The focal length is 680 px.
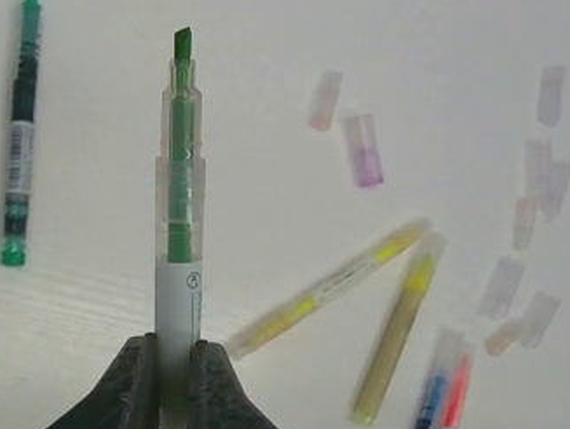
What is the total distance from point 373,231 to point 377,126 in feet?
0.197

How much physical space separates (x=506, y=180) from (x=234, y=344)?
23.3 cm

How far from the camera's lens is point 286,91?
36.5 centimetres

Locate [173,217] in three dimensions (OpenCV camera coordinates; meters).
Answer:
(-0.022, 0.001, 0.134)

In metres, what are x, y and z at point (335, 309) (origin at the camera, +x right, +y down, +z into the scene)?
(0.026, 0.050, 0.362)

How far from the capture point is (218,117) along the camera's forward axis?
1.104 feet

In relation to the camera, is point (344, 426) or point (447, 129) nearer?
point (344, 426)

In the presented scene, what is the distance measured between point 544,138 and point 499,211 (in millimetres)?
76

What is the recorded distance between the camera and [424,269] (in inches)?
15.86

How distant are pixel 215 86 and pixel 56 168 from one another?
0.305ft

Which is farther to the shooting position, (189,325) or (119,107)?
(119,107)

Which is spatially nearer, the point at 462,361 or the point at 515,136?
the point at 462,361

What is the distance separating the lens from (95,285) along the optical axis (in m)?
0.285

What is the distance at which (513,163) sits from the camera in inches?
18.46

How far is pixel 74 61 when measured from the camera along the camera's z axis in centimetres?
29.6

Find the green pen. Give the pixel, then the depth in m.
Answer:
(180,201), 0.134 m

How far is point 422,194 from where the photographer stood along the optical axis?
41.4cm

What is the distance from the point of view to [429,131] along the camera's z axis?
0.425m
